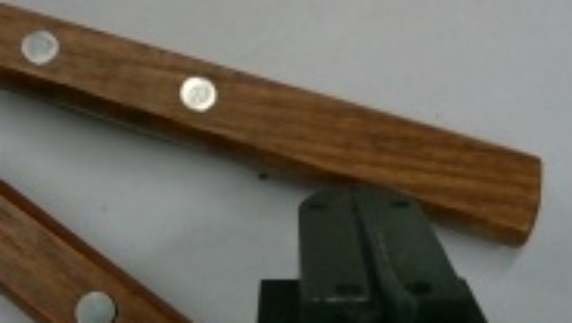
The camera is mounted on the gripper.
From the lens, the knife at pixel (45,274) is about 10.5 cm away.
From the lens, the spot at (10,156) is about 12.0 cm away.
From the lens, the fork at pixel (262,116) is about 11.5 cm away.
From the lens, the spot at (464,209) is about 11.4 cm away.
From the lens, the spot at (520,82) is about 13.2 cm away.
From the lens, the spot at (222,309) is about 11.5 cm away.
